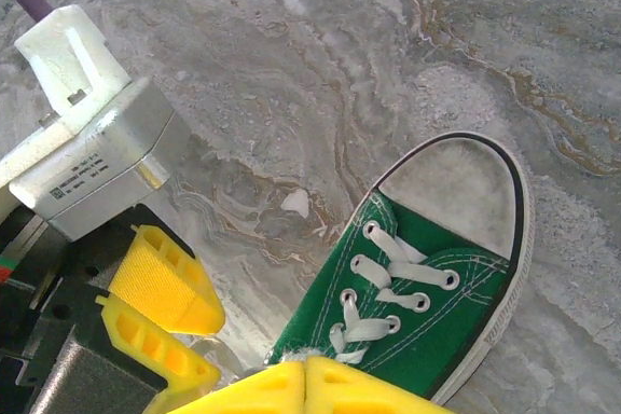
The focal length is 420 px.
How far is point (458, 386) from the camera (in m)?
0.195
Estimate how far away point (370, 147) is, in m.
0.272
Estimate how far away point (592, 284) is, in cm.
20.0
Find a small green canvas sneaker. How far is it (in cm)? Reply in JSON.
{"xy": [412, 297], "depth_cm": 19.2}
